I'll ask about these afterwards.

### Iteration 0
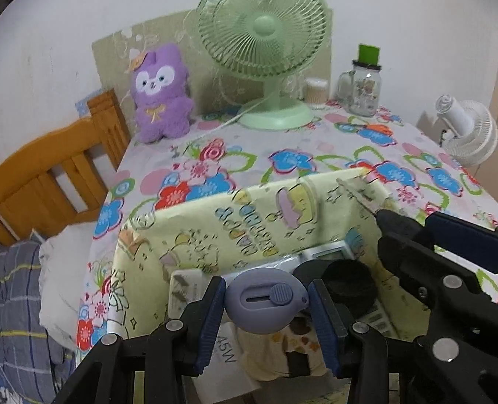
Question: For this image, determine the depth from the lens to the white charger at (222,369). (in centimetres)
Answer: The estimated depth of the white charger at (222,369) from the camera is 12.1 cm.

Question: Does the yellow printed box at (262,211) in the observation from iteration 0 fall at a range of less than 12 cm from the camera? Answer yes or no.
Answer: No.


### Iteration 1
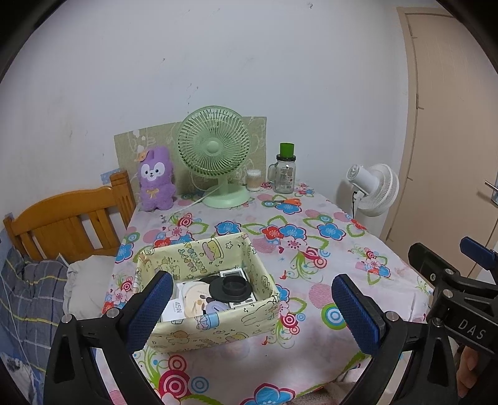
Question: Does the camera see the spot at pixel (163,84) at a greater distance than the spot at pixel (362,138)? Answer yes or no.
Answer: No.

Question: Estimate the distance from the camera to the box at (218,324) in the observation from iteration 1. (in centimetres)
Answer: Measured from the camera, the box at (218,324) in the observation from iteration 1 is 19.8 cm away.

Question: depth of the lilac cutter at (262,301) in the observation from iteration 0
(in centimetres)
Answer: From the lens, the lilac cutter at (262,301) in the observation from iteration 0 is about 10.7 cm away.

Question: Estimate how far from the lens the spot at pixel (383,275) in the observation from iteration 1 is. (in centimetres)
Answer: The spot at pixel (383,275) in the observation from iteration 1 has a depth from the camera of 34.5 cm.

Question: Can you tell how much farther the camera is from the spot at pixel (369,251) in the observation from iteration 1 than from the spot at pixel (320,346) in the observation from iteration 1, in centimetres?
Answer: Taking the spot at pixel (320,346) in the observation from iteration 1 as the reference, the spot at pixel (369,251) in the observation from iteration 1 is farther away by 18.3 cm.

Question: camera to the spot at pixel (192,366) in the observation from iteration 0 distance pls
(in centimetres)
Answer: Measured from the camera, the spot at pixel (192,366) in the observation from iteration 0 is 5.9 cm away.

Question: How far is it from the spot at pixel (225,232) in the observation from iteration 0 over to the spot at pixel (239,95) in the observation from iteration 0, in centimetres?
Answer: The straight-line distance between the spot at pixel (225,232) in the observation from iteration 0 and the spot at pixel (239,95) in the observation from iteration 0 is 47.5 cm.

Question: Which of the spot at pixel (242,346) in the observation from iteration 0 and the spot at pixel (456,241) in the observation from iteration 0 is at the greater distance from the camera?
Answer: From the camera's viewpoint, the farther of the spot at pixel (242,346) in the observation from iteration 0 and the spot at pixel (456,241) in the observation from iteration 0 is the spot at pixel (242,346) in the observation from iteration 0.

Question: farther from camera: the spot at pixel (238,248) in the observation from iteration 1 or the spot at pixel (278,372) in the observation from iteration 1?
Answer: Checking the spot at pixel (238,248) in the observation from iteration 1 against the spot at pixel (278,372) in the observation from iteration 1, the farther from the camera turns out to be the spot at pixel (238,248) in the observation from iteration 1.

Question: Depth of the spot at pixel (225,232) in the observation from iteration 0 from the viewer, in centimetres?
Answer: The image puts the spot at pixel (225,232) in the observation from iteration 0 at a depth of 16.5 cm.

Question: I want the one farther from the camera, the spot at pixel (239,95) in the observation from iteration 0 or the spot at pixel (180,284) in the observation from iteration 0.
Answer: Looking at the spot at pixel (239,95) in the observation from iteration 0 and the spot at pixel (180,284) in the observation from iteration 0, the one further back is the spot at pixel (239,95) in the observation from iteration 0.

